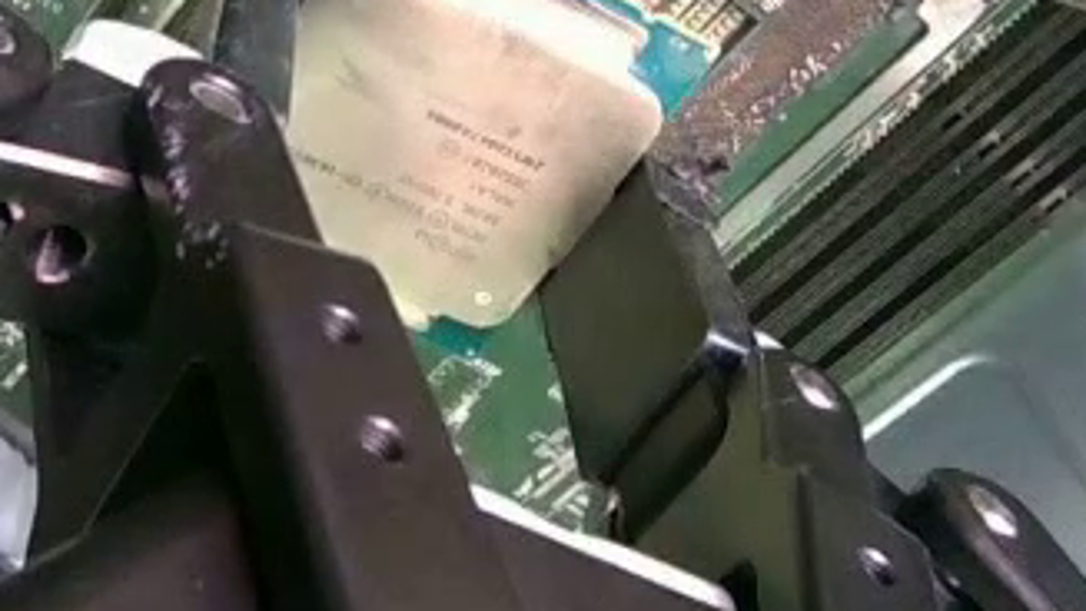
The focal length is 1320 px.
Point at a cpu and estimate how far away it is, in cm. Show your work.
Pixel: (473, 111)
Edge pixels: (294, 22), (601, 207)
Span in the image = sqrt((601 - 294)^2 + (207 - 22)^2) = 358 px
Real span ≈ 4.2 cm
Distance = focal length * real span / span in the image = 1320 * 4.2 / 358 = 15.5 cm
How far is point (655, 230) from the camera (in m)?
0.14
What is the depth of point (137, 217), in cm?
10.5
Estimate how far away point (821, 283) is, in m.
0.25
